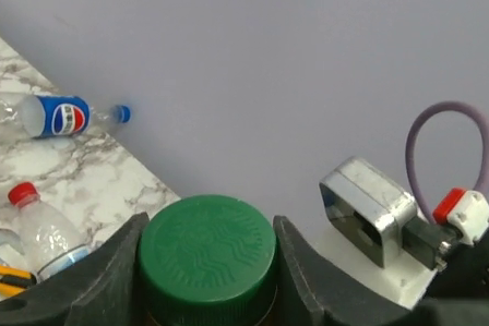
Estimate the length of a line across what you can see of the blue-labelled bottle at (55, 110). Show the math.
Actual size ≈ 5.5 cm
Edge pixels: (55, 96), (55, 135)
Size in pixels = 135 − 96 = 39 px
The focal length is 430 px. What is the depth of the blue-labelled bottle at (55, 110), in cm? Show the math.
Distance from the camera = focal length × actual size / size in pixels = 430 × 5.5 / 39 = 60.6 cm
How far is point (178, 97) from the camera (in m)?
0.688
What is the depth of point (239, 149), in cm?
70.5
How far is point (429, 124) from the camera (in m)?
0.595
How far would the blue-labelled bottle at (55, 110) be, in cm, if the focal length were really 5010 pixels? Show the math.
Distance from the camera = focal length × actual size / size in pixels = 5010 × 5.5 / 39 = 706.5 cm
